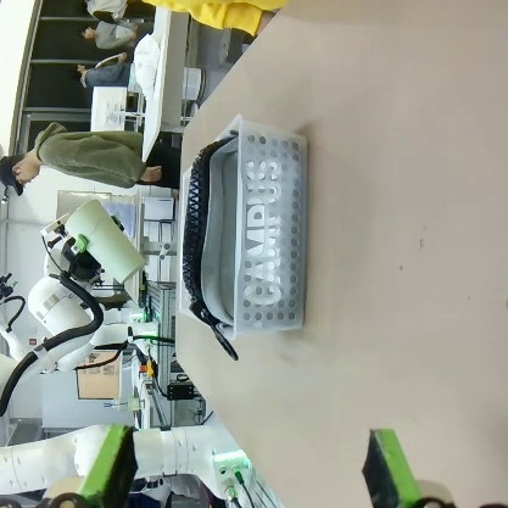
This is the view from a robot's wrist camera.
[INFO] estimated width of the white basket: 96 mm
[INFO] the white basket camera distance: 427 mm
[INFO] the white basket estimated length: 198 mm
